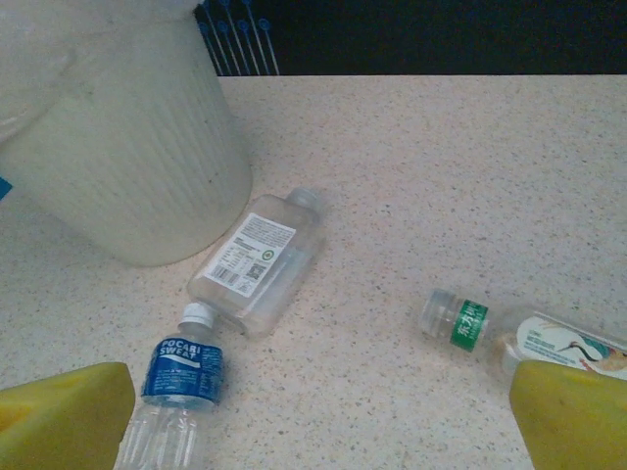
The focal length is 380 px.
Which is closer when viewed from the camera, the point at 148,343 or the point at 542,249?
the point at 542,249

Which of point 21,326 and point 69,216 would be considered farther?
point 21,326

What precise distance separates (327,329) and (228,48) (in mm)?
505

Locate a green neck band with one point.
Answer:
(468, 325)

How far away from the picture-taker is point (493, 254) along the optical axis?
1.258 ft

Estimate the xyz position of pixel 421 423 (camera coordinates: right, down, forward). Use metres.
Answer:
(0.087, 0.151, 0.311)

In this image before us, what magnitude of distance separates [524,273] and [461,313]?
10.6cm

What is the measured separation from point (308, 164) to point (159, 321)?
26.4 centimetres

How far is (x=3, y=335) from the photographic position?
1.470 feet

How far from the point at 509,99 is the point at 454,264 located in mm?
269

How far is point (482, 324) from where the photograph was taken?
29.7 cm

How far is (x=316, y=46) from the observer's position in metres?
0.582

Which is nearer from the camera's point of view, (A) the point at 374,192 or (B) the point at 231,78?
(A) the point at 374,192

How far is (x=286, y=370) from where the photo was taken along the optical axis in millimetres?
358

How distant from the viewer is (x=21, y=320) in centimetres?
45.5

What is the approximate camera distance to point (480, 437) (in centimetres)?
29.8

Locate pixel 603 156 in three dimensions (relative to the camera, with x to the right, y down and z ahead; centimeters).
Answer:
(32.2, -9.2, 42.3)

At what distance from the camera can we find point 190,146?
0.365 m
